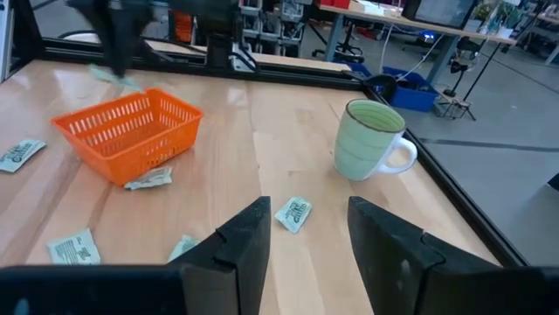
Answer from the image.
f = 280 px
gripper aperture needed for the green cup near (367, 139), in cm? Approx. 9.9 centimetres
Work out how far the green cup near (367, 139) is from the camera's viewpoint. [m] Approx. 0.380 metres
